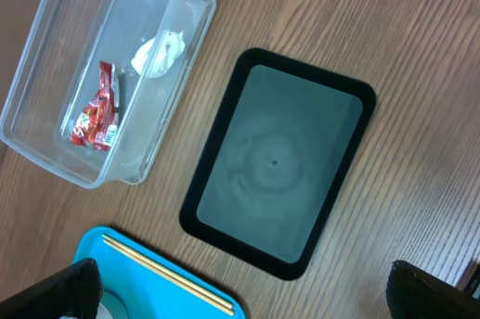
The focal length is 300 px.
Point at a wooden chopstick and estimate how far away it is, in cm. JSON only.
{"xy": [167, 274], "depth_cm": 46.4}
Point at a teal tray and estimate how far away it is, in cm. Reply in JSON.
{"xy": [165, 310], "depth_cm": 47.1}
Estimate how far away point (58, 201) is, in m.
0.52
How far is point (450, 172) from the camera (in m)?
0.38
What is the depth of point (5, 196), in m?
0.55
